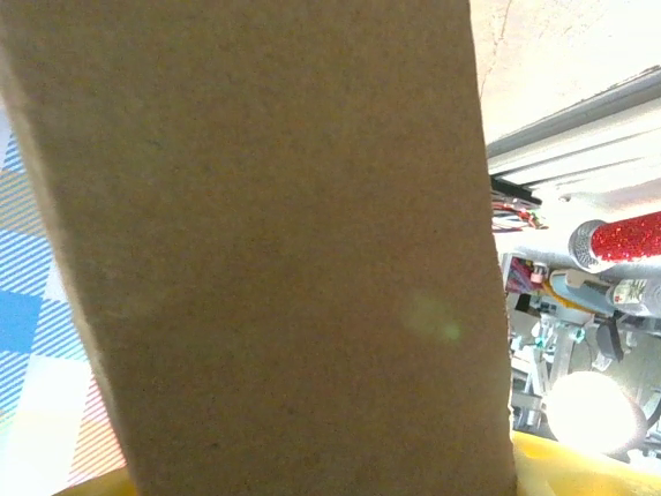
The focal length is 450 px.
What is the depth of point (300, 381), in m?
0.062
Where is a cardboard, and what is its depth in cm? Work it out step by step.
Pixel: (257, 173)
Opposite edges: (66, 285), (495, 264)
Span in pixels = √((495 − 66)² + (285 − 264)²) = 430 px
Physical span ≈ 5.6 cm
Distance from the camera = focal length × physical span / span in pixels = 450 × 5.6 / 430 = 5.9 cm
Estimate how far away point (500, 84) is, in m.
0.236
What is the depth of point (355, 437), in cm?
6.4
